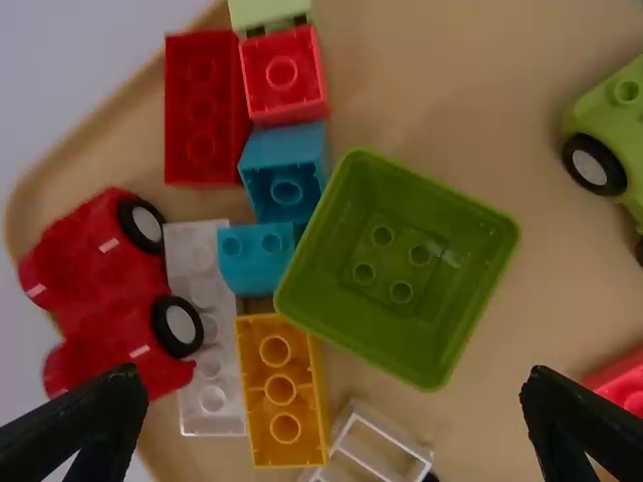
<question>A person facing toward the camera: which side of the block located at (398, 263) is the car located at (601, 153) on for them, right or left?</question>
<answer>left</answer>
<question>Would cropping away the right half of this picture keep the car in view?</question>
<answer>no</answer>
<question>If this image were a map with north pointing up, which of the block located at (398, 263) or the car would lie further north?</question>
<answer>the car</answer>
